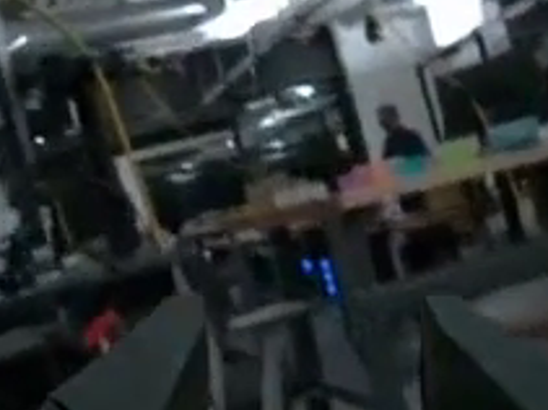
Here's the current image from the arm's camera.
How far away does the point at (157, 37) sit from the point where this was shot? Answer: around 4.86 m
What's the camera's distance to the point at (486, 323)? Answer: around 0.09 m
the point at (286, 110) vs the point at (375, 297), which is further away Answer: the point at (286, 110)
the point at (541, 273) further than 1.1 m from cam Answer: yes
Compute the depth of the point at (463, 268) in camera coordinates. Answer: around 2.34 m
